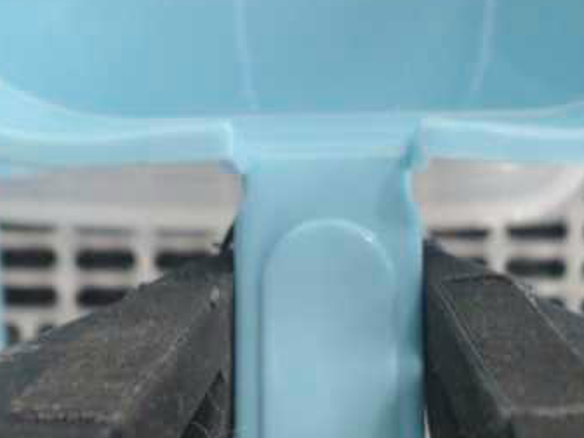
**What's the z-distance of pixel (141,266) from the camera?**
approximately 37.9 centimeters

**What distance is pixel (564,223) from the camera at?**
approximately 40.8 centimeters

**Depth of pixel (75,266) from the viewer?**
approximately 38.2 centimeters

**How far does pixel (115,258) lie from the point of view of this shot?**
approximately 38.2 centimeters

